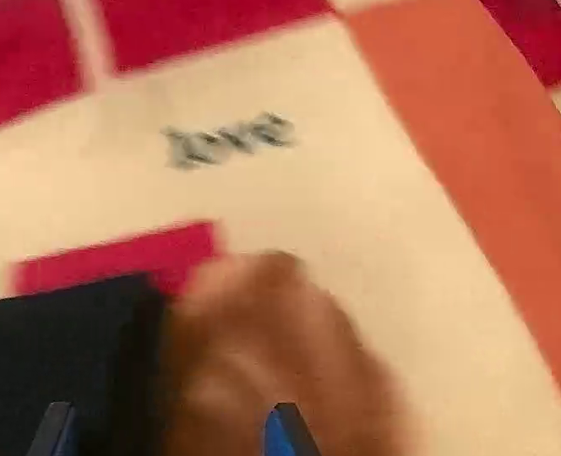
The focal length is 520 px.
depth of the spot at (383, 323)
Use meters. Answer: About 0.168 m.
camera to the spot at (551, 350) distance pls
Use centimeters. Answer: About 15.1 cm.
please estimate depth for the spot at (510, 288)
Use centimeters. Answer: About 16.8 cm.
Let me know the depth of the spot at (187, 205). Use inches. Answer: About 8.4 in.
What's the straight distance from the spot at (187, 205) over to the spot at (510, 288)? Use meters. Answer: About 0.130 m.
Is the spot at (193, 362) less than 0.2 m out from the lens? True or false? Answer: True.
